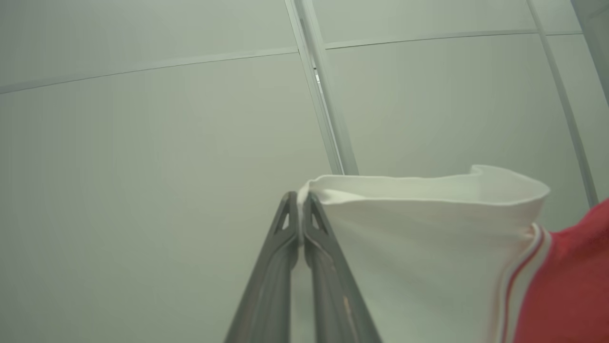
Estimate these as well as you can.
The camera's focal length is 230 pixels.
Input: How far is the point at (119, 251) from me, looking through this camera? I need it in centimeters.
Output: 47.3 cm or so.
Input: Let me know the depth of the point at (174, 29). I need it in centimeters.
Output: It's 55.2 cm away.
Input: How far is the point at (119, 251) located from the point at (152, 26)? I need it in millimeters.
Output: Looks like 522 mm.
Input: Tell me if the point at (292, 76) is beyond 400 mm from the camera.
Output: Yes
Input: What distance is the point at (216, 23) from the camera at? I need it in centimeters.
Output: Its depth is about 57.8 cm.
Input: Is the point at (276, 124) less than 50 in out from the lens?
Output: Yes
